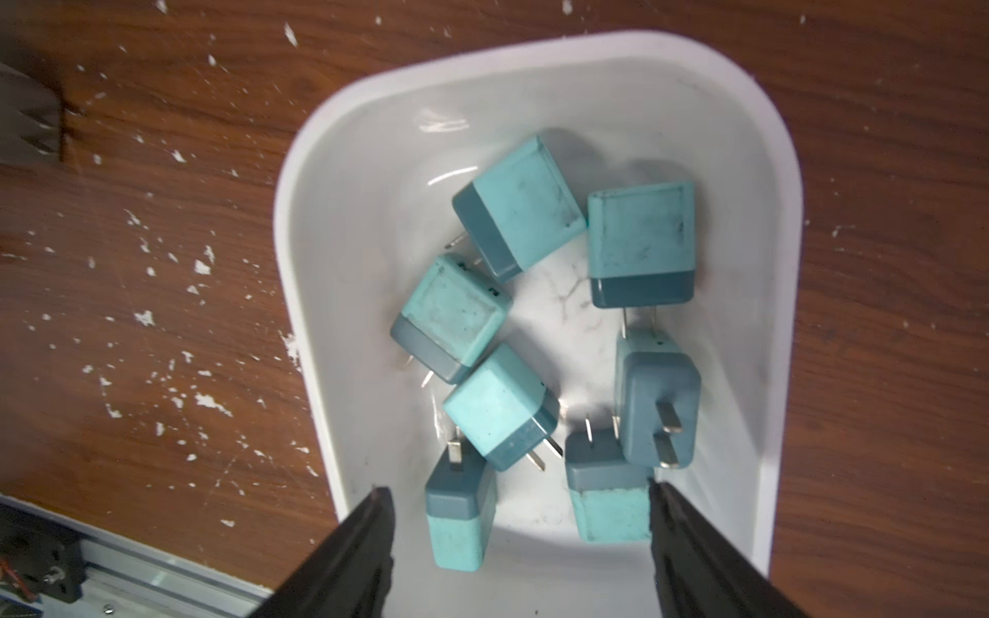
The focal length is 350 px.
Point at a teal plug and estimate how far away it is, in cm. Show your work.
Pixel: (502, 406)
Edges: (478, 451), (545, 387)
Size in the image = sqrt((545 - 478)^2 + (451 - 387)^2) = 93 px
Real size ≈ 4.4 cm
Distance = focal length * real size / size in the image = 350 * 4.4 / 93 = 16.6 cm
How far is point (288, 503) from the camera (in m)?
0.243
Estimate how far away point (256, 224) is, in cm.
19.6
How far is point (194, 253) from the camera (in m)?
0.207
